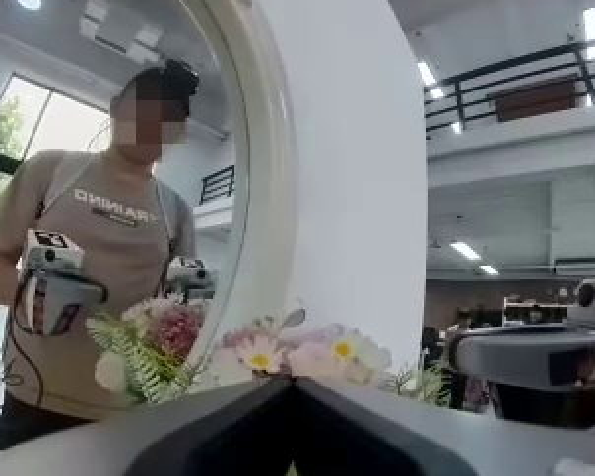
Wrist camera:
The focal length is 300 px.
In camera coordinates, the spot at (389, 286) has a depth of 2.0 ft.
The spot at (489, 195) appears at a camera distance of 9.2 ft.
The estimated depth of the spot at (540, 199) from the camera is 8.6 ft.
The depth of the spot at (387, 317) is 2.0 ft.
